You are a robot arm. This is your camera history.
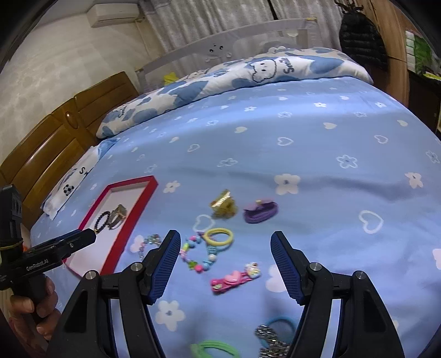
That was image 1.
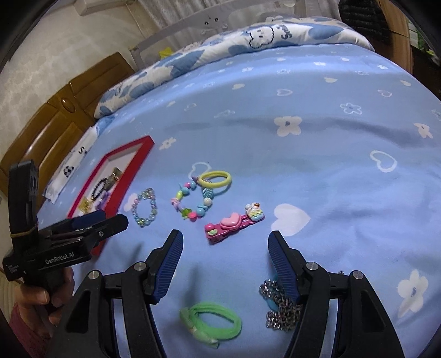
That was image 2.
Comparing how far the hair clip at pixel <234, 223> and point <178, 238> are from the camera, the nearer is point <178, 238>.
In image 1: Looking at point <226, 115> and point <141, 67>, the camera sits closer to point <226, 115>.
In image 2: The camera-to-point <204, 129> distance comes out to 31.6 cm.
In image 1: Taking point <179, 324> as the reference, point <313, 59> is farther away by 50.2 cm.
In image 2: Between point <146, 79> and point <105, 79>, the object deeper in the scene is point <105, 79>.
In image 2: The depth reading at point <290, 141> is 21.0 cm.
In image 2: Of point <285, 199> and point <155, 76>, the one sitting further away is point <155, 76>.
